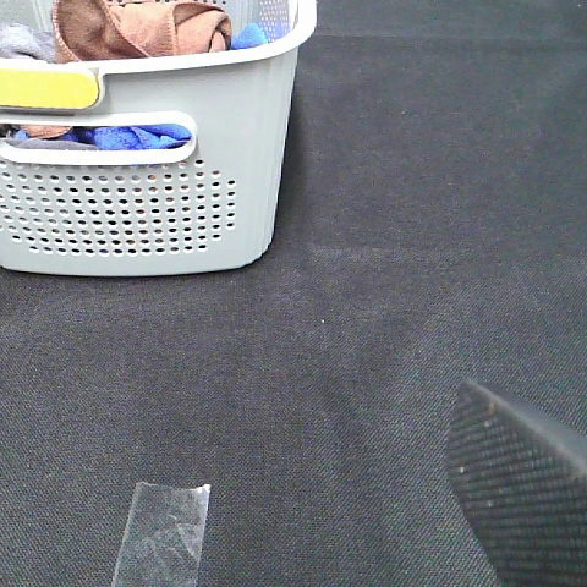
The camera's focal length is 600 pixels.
In this image, the grey perforated basket at column 119, row 208 sits on the gripper's left.
